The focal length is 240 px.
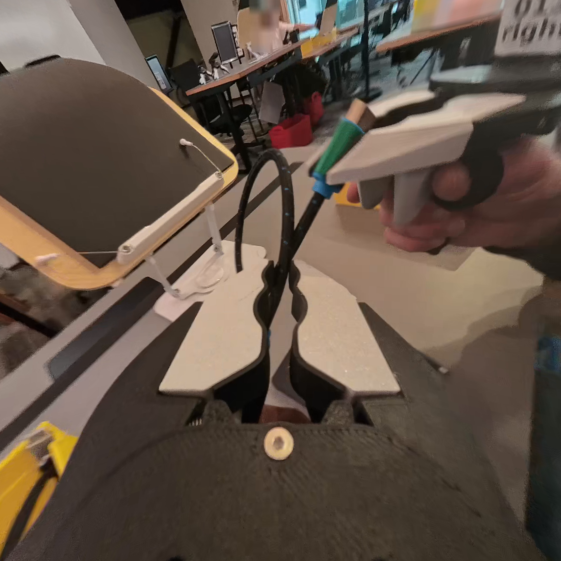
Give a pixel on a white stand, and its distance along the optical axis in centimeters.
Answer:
(206,282), 48.3 centimeters

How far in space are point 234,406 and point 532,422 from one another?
0.349 metres

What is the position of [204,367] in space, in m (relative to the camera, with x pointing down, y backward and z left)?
(0.025, -0.069, 0.022)

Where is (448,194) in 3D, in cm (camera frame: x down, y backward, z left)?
(-4.7, -12.8, -9.1)

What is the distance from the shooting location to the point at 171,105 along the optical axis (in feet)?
1.388

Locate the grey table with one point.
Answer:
(394, 303)

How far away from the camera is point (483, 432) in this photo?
225mm

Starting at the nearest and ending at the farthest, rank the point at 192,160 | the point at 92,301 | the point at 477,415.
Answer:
the point at 477,415, the point at 192,160, the point at 92,301

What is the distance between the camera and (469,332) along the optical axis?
0.287 metres

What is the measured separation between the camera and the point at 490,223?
176mm

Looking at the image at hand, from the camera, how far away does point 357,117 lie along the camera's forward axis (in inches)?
4.17

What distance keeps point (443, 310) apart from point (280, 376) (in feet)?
0.765

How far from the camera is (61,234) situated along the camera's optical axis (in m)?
0.295

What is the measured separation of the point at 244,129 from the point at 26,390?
4.699 meters

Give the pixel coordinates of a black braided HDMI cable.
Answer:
(285, 194)

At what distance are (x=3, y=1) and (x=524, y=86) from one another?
5.161 metres

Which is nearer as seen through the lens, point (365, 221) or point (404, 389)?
point (404, 389)

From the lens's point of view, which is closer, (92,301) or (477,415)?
(477,415)

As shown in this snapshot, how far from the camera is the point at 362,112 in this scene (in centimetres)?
10.5

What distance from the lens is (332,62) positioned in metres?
3.405
